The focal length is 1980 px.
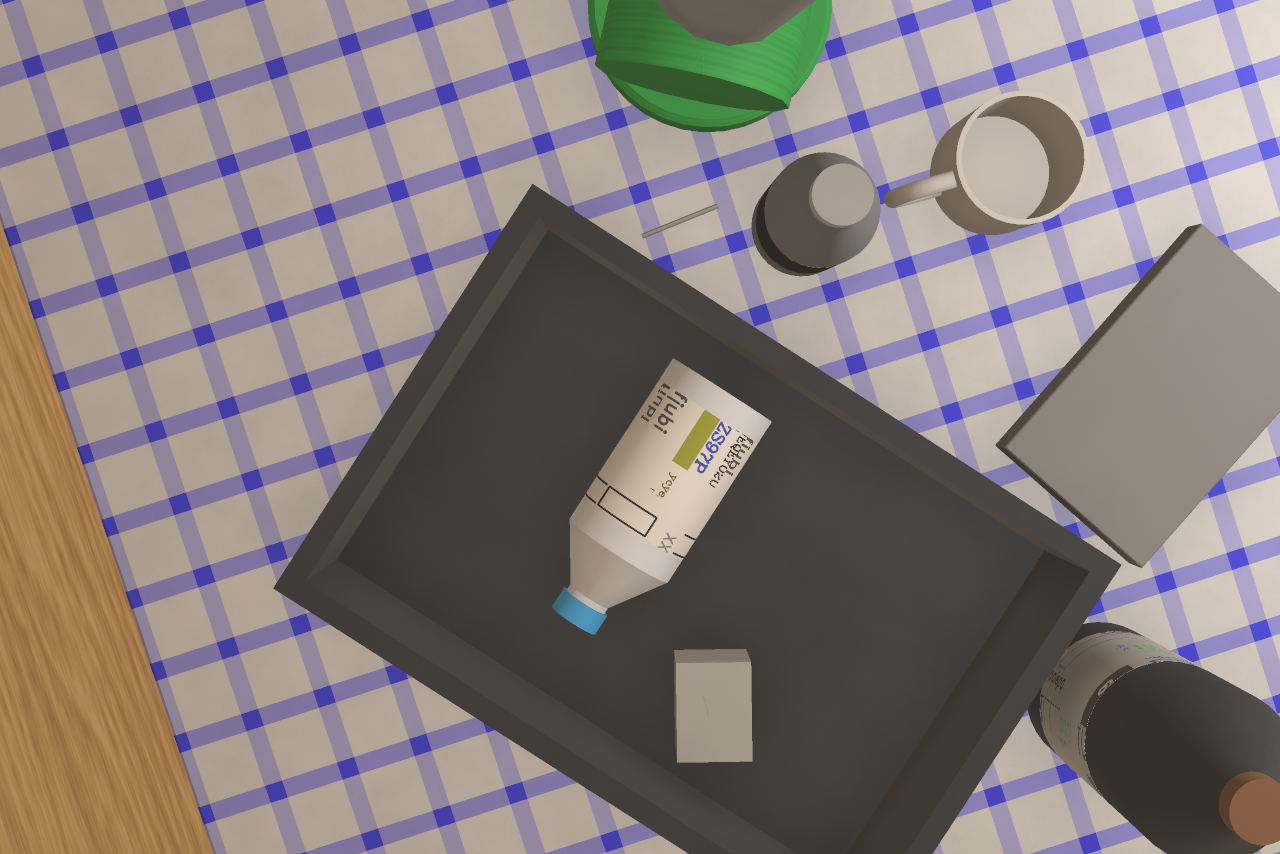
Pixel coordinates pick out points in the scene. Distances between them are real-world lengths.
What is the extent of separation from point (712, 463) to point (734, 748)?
16.6 centimetres

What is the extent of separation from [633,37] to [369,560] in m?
0.36

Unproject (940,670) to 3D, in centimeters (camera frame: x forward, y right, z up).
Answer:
(119.6, 18.1, -14.7)

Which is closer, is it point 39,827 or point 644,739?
point 644,739

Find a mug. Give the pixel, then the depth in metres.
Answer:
[1005,165], 1.185 metres

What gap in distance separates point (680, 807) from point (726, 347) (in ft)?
0.90

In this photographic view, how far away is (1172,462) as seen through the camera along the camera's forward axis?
1163mm

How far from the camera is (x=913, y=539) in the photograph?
119.3 cm

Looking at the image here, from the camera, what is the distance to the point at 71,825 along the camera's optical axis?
204.6 centimetres

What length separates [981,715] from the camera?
1.11m

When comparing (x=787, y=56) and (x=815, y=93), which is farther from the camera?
(x=815, y=93)

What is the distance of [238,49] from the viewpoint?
118.4cm

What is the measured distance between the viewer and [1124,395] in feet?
3.81

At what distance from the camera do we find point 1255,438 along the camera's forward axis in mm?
1163

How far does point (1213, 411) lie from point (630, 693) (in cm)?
38.3

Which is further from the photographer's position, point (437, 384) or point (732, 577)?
point (732, 577)

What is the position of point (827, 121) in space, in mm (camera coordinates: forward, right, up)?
(1187, 112, 183)

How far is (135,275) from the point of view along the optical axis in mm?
1188
